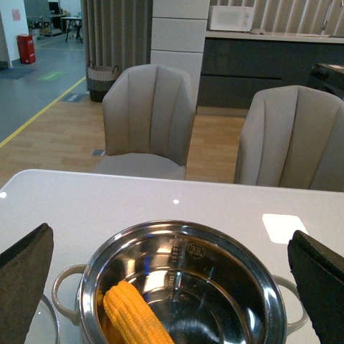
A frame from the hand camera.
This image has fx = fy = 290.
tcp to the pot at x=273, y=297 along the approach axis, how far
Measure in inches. 5.7
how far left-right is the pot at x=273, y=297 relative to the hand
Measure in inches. 5.8 right
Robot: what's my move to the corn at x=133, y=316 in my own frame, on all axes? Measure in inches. 0.8 left / 9.6 down / 5.2 forward
